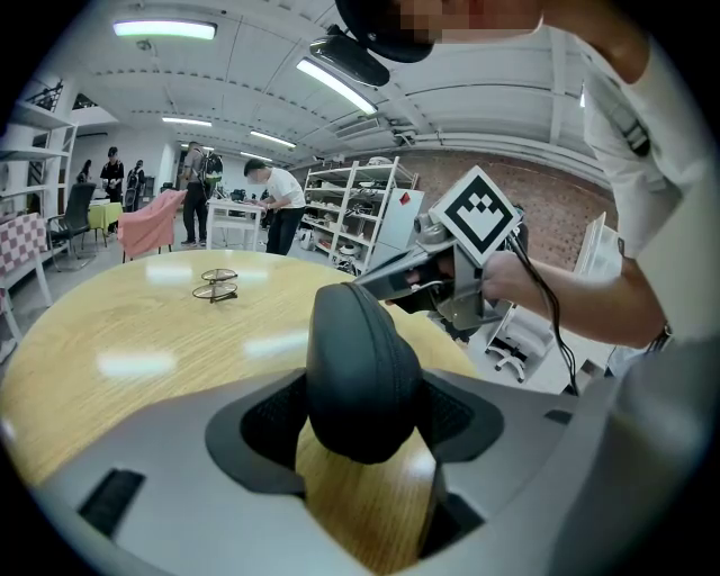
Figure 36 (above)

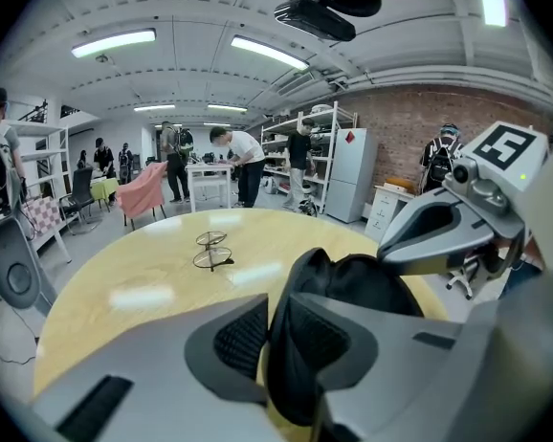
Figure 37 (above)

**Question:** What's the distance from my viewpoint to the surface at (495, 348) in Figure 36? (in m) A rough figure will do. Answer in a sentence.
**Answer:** The distance from the camera to the surface at (495, 348) in Figure 36 is 1.6 m.

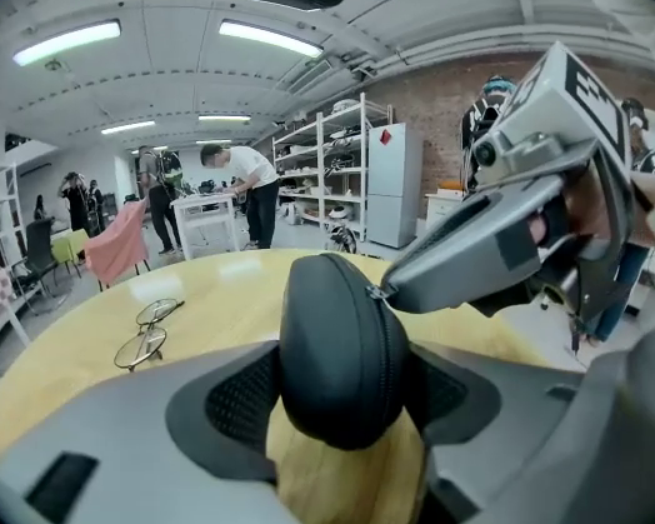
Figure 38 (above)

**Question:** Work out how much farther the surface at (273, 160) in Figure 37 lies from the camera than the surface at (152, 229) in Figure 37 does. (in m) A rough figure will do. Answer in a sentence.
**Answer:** The camera's distance to the surface at (273, 160) in Figure 37 is greater than its distance to the surface at (152, 229) in Figure 37 by 4.3 m.

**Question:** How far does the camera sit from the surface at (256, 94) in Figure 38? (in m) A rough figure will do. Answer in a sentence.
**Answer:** The surface at (256, 94) in Figure 38 sits 3.1 m from the camera.

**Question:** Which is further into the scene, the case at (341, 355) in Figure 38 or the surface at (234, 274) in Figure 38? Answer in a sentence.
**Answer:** Checking the case at (341, 355) in Figure 38 against the surface at (234, 274) in Figure 38, the farther from the camera turns out to be the surface at (234, 274) in Figure 38.

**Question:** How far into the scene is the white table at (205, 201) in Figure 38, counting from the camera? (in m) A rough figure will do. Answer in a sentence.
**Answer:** The camera sees the white table at (205, 201) in Figure 38 at a depth of 1.5 m.

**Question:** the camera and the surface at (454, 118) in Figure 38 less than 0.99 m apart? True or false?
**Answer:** False.

